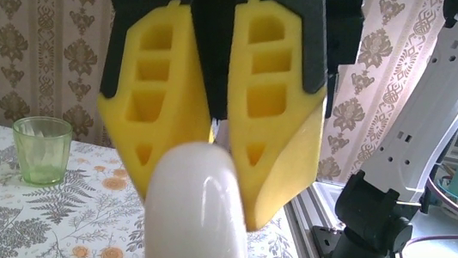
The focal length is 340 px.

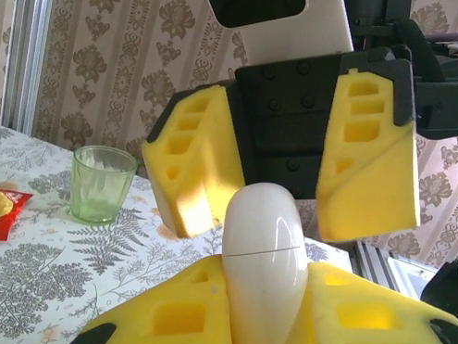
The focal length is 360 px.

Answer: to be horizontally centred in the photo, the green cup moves right.
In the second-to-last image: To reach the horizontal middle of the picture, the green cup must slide right.
